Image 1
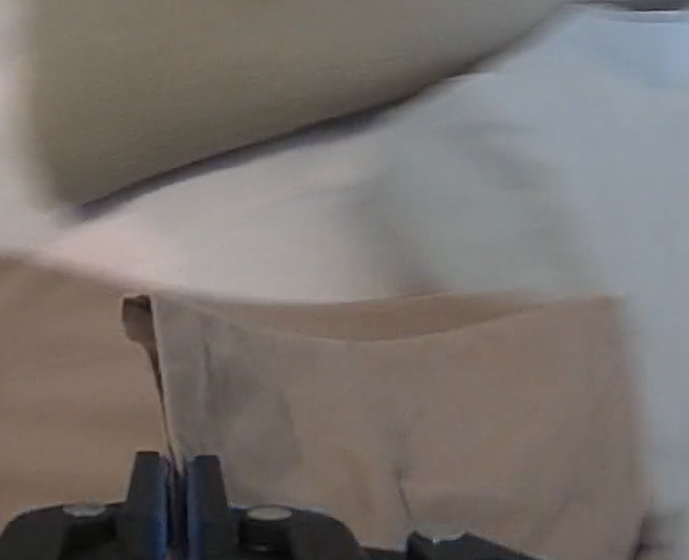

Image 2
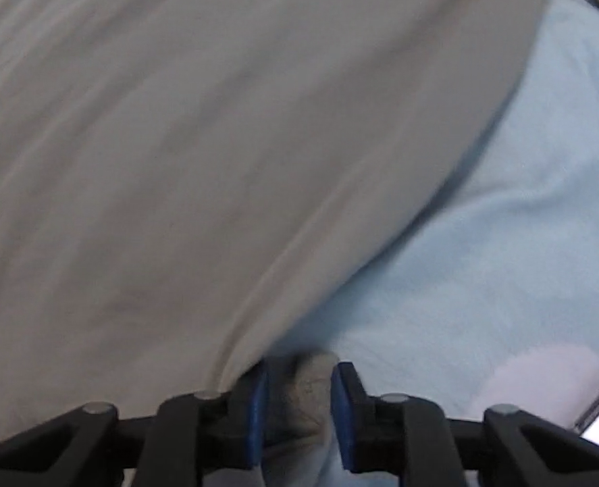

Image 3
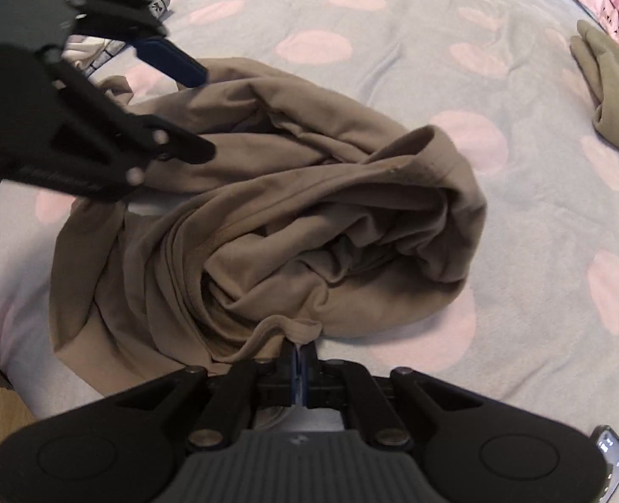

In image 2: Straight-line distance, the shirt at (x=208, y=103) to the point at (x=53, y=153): 7.6 cm.
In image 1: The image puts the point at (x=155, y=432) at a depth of 27.8 cm.
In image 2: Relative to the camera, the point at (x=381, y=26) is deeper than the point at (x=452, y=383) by 3.0 cm.
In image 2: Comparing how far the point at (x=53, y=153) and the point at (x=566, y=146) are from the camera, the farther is the point at (x=53, y=153).
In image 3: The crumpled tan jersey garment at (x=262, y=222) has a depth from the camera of 13.7 cm.
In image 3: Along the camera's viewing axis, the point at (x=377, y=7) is 30.3 cm out.
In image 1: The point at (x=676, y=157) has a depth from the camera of 30.9 cm.
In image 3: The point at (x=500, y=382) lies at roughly 15.3 cm from the camera.
